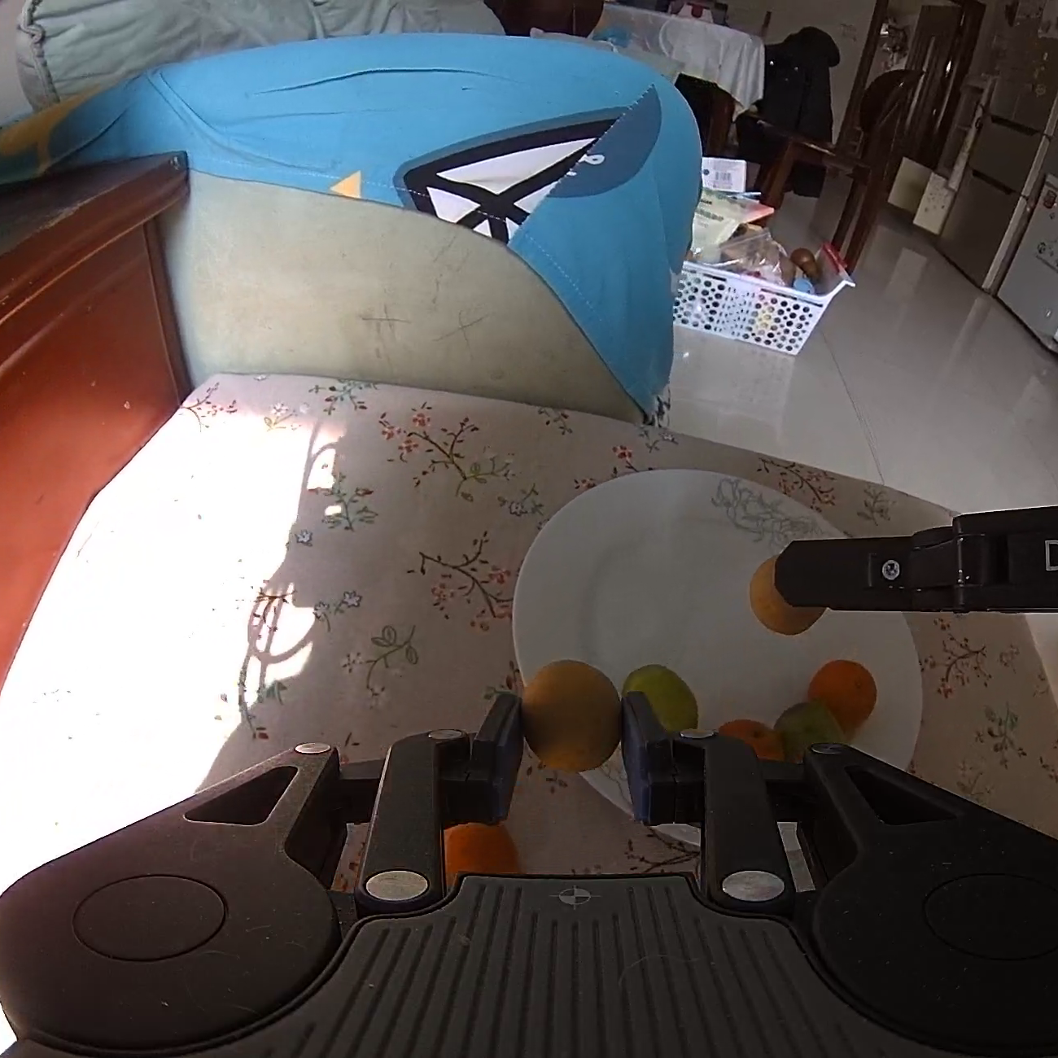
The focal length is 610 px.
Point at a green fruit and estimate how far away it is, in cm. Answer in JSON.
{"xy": [672, 688], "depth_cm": 23.1}
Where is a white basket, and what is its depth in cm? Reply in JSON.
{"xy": [722, 303], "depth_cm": 114.5}
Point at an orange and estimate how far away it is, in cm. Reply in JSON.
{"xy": [844, 684], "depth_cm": 24.3}
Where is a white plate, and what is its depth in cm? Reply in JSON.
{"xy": [636, 574], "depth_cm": 29.5}
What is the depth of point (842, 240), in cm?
178.7
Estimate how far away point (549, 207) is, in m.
0.273
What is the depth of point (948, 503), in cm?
100.2
